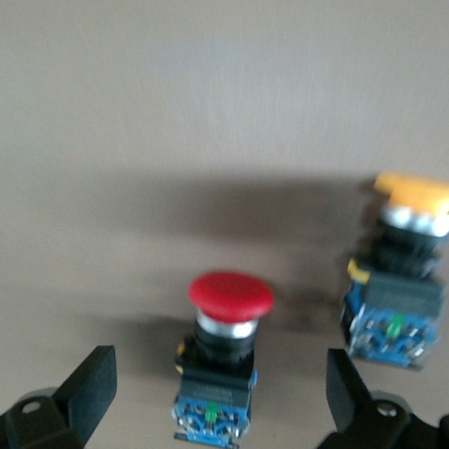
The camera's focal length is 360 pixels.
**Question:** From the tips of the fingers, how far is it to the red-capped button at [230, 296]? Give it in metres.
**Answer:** Around 0.029 metres

